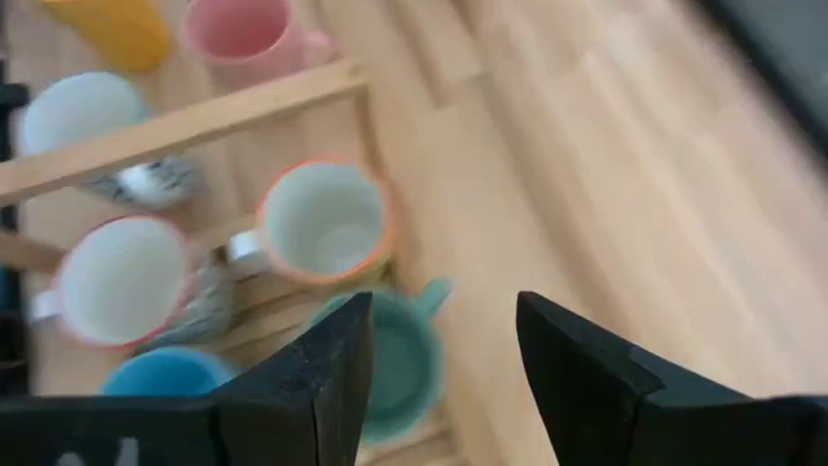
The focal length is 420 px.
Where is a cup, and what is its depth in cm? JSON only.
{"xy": [397, 364], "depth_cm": 32.8}
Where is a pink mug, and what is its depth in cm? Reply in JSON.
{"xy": [246, 36], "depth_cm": 37.8}
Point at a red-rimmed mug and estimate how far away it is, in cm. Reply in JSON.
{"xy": [324, 214], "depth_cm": 32.6}
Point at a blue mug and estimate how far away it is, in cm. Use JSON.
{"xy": [174, 370], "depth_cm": 28.9}
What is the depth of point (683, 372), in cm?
6.6
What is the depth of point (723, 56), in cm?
43.5
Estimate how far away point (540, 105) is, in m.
0.418
